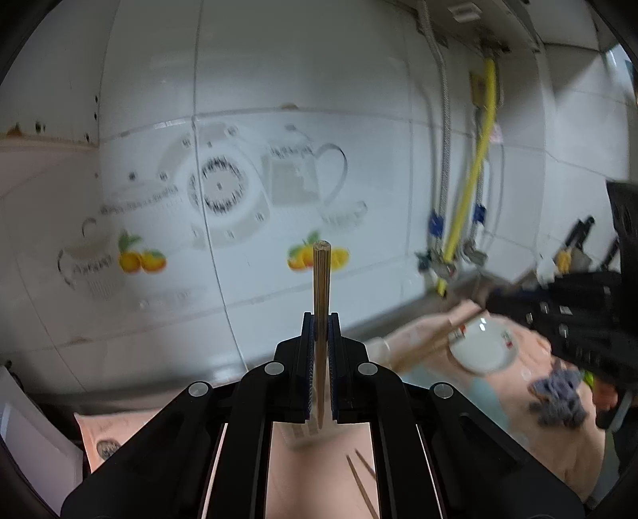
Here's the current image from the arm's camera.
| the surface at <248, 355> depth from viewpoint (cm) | 36 |
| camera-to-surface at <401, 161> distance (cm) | 36 |
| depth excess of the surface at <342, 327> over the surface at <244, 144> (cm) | 18 |
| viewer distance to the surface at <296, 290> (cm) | 36 |
